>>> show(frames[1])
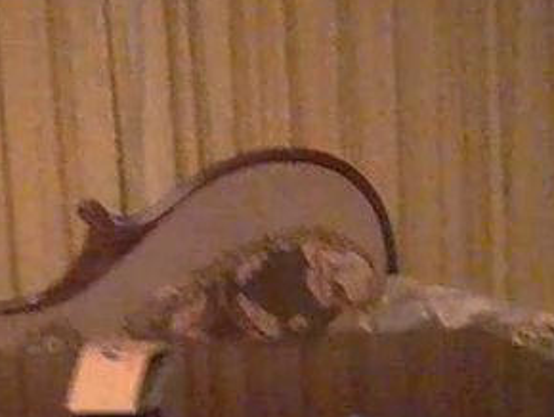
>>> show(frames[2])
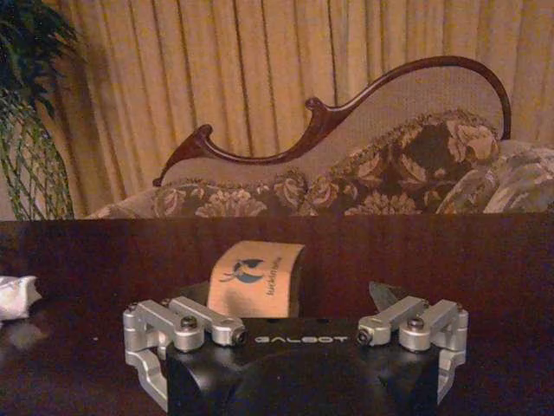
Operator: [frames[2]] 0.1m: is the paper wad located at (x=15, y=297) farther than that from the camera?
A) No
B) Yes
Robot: B) Yes
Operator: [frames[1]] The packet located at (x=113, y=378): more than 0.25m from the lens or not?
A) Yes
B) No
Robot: A) Yes
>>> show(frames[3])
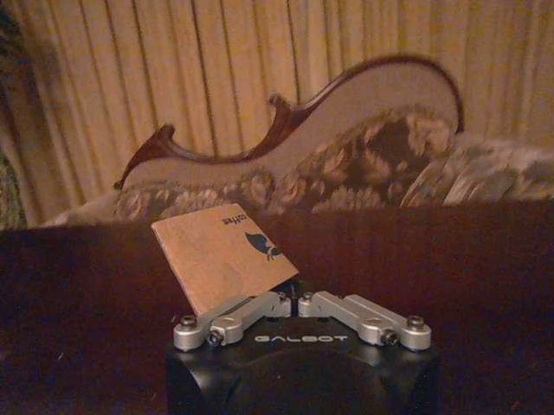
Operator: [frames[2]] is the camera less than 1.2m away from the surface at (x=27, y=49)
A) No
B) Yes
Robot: A) No
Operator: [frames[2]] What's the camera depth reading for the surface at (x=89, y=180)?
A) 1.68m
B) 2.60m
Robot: B) 2.60m
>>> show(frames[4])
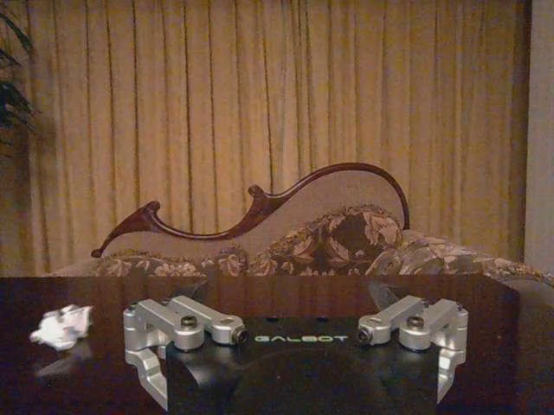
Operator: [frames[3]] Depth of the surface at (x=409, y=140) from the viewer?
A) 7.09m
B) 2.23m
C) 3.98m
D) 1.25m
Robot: D) 1.25m
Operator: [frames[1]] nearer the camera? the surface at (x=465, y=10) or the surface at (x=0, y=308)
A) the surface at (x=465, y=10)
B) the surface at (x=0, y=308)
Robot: B) the surface at (x=0, y=308)
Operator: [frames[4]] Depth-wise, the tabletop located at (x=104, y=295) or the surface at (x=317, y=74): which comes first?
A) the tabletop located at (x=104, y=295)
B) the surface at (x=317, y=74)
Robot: A) the tabletop located at (x=104, y=295)
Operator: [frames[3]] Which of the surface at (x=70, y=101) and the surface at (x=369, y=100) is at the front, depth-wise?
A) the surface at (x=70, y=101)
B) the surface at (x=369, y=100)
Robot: B) the surface at (x=369, y=100)
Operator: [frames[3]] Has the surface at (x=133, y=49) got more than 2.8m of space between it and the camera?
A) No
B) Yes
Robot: A) No
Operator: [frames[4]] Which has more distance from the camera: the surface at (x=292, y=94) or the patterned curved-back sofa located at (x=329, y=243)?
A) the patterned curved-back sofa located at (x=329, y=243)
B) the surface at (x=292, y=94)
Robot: B) the surface at (x=292, y=94)
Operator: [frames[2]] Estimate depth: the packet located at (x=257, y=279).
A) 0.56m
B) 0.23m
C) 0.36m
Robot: B) 0.23m
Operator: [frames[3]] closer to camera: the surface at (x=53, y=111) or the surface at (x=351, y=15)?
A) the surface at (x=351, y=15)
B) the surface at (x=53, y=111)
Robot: A) the surface at (x=351, y=15)
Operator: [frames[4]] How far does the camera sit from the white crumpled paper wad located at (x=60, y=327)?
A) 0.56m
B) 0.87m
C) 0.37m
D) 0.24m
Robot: C) 0.37m
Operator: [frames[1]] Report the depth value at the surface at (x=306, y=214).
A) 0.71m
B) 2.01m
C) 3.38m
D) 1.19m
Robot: B) 2.01m
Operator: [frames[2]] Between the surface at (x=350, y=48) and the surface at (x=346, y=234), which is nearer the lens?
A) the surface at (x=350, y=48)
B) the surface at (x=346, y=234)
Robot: B) the surface at (x=346, y=234)
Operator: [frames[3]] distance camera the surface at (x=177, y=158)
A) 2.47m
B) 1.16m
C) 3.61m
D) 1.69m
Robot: D) 1.69m
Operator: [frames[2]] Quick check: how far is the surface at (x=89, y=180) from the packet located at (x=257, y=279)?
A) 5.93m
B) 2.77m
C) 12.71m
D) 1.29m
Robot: B) 2.77m
